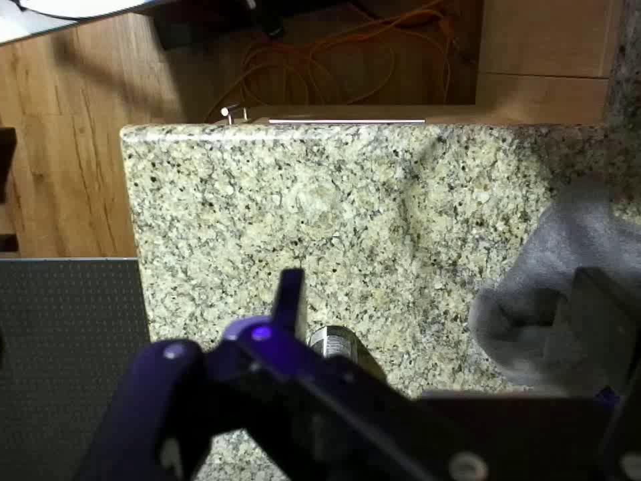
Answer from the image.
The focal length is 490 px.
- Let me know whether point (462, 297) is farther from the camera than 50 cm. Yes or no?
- yes
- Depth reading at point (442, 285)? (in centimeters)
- Its depth is about 61.4 cm.
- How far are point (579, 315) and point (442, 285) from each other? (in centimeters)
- 47.0 cm or so.
